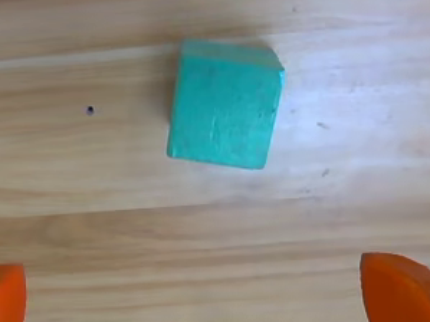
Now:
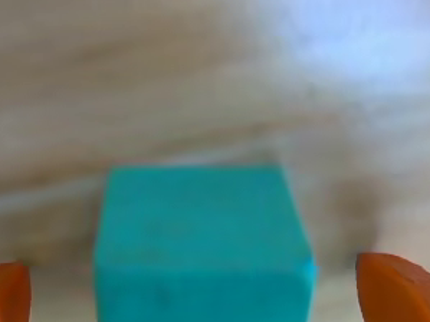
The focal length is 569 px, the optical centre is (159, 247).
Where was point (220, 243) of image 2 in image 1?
[240, 59]
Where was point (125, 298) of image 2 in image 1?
[192, 74]
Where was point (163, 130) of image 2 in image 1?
[214, 20]
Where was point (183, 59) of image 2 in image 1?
out of view
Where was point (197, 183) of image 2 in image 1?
[229, 48]
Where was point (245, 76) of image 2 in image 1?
out of view
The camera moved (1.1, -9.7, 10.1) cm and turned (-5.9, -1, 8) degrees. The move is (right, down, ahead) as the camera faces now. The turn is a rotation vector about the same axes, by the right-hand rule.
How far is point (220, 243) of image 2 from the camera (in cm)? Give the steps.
Match in image 1: (240, 59)
Lens distortion: small
Without the rotation = (240, 59) rotated by (5.9, 1, -8) degrees = (221, -20)
Disparity in y = -20 - 243 = -263 px
Pixels from centre = -20 - 247 = -267 px
Depth = (focal length · move down - pixels from centre · move ahead) / disparity = (569 · (-9.7) - (-267) · 10.1) / (-263) = (-5519.3 - (-2696.7)) / (-263) = -2822.6 / (-263) = 10.7 cm
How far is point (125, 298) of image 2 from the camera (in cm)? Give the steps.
Match in image 1: (192, 74)
Lens distortion: small
Without the rotation = (192, 74) rotated by (5.9, 1, -8) degrees = (174, 4)
Disparity in y = 4 - 298 = -294 px
Pixels from centre = 4 - 247 = -243 px
Depth = (focal length · move down - pixels from centre · move ahead) / disparity = (569 · (-9.7) - (-243) · 10.1) / (-294) = (-5519.3 - (-2454.3)) / (-294) = -3065 / (-294) = 10.4 cm
